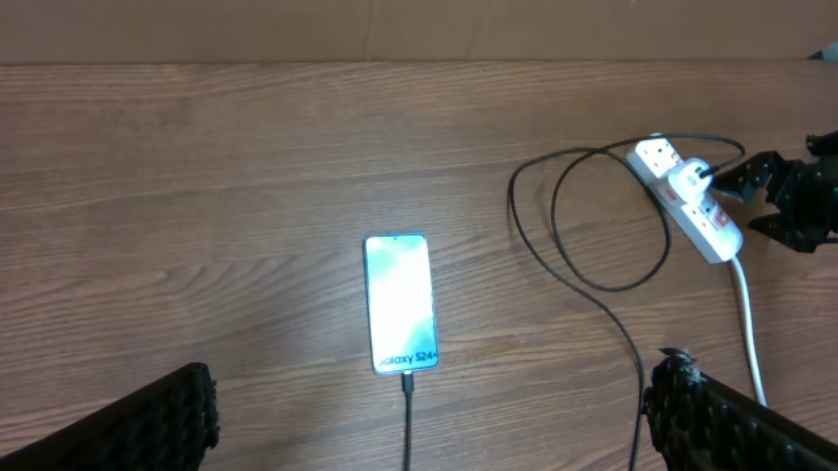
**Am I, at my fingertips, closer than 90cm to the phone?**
Yep

